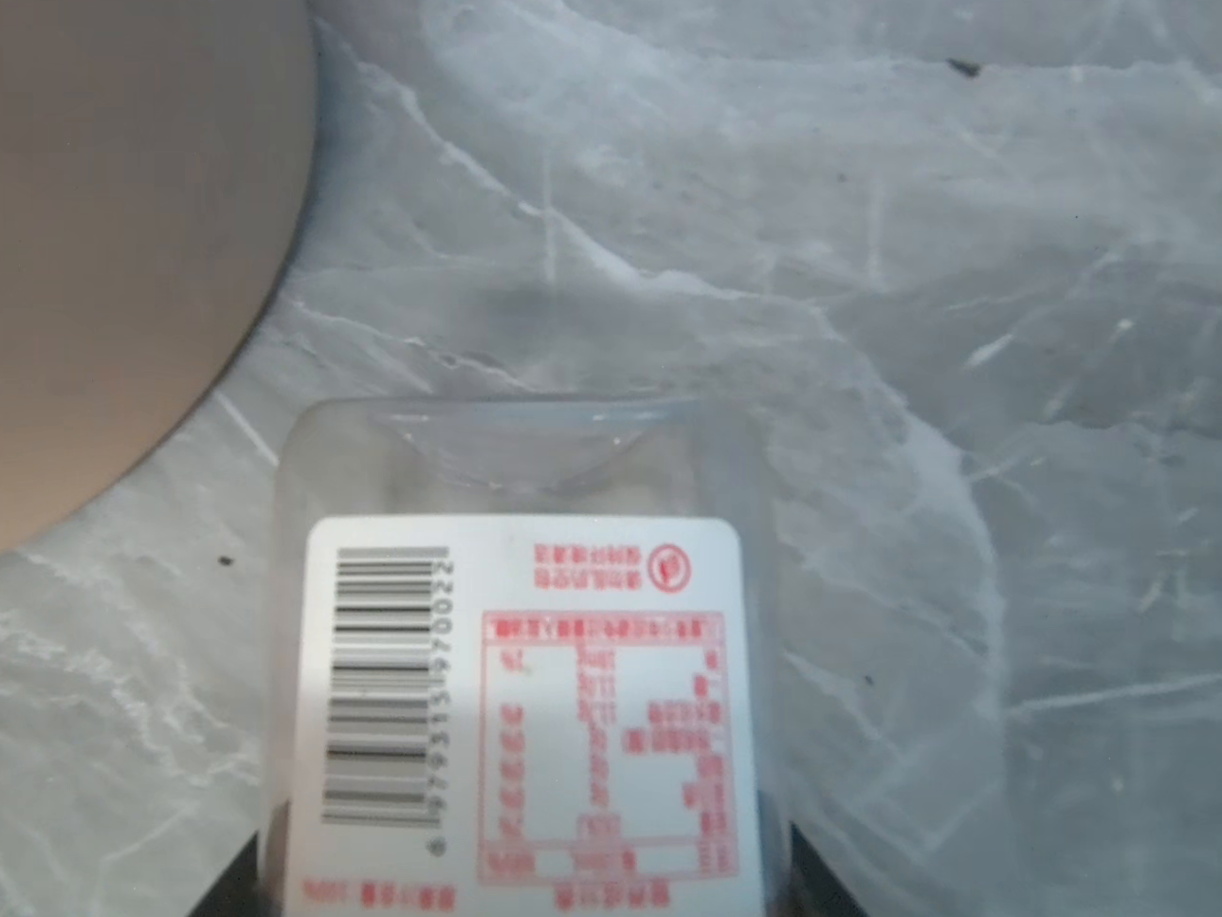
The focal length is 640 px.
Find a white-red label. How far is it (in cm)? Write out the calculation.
Pixel: (526, 884)
Edge pixels: (294, 780), (756, 782)
Span in pixels = √((756 - 294)² + (782 - 780)²) = 462 px
Actual span ≈ 4.9 cm
Depth = focal length · actual span / span in pixels = 640 · 4.9 / 462 = 6.8 cm
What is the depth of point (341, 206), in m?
0.14
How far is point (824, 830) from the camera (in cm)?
11.1
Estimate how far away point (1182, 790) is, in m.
0.11
